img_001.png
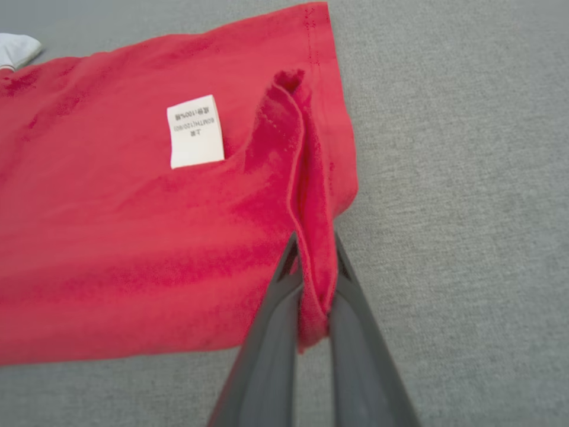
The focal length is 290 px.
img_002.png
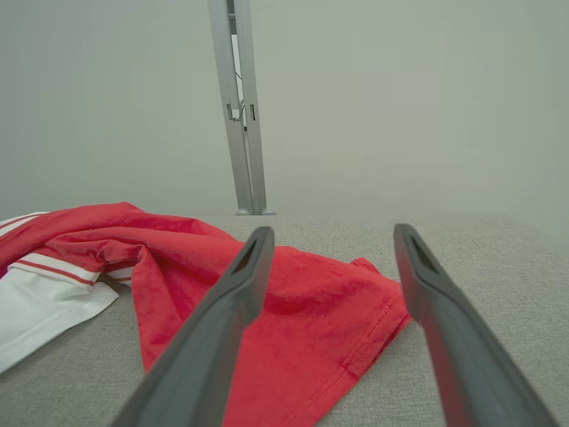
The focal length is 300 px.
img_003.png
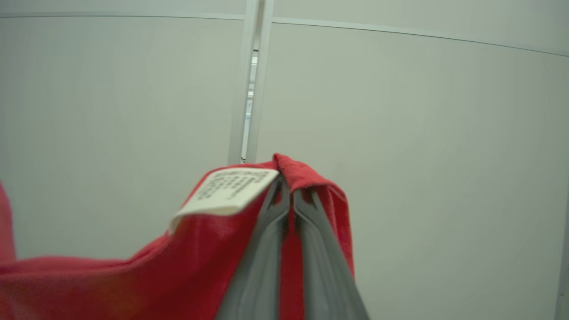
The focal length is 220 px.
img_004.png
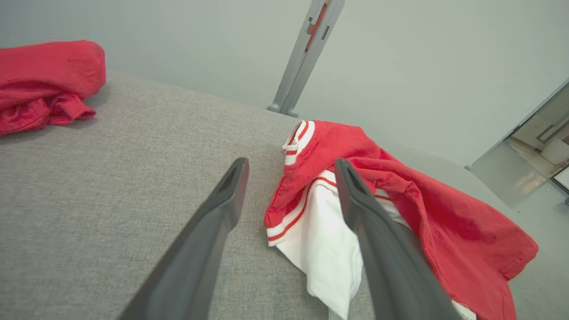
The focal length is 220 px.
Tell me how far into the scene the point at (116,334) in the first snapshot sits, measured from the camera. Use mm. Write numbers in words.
One hundred forty-two millimetres
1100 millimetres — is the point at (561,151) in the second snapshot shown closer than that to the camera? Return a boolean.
True
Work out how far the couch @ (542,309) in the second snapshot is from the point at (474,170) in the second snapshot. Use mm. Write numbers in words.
Five hundred twenty-nine millimetres
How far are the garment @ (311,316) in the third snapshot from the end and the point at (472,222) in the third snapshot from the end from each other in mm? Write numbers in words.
Three hundred thirty-one millimetres
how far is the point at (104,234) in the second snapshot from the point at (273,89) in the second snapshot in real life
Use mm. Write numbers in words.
Five hundred two millimetres
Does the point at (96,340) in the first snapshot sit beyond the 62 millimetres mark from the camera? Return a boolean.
True
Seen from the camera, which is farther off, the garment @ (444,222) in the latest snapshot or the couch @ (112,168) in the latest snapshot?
The garment
